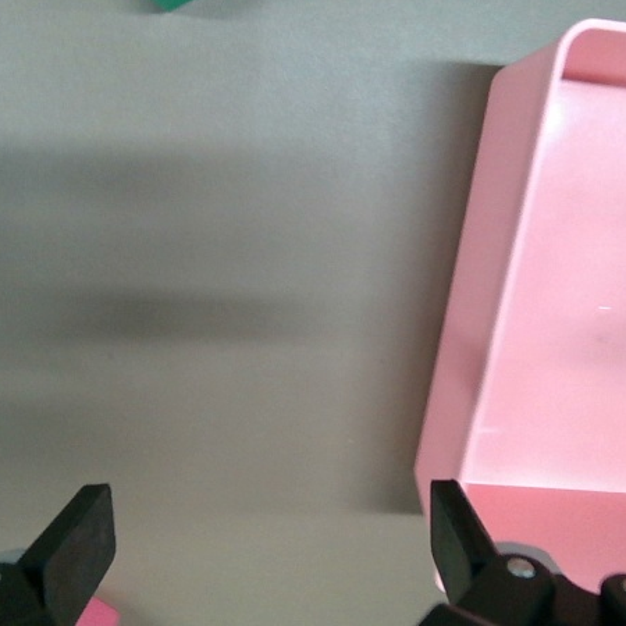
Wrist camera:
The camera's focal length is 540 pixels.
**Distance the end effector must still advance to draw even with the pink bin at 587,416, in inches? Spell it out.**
nine inches

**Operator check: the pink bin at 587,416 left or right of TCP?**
right

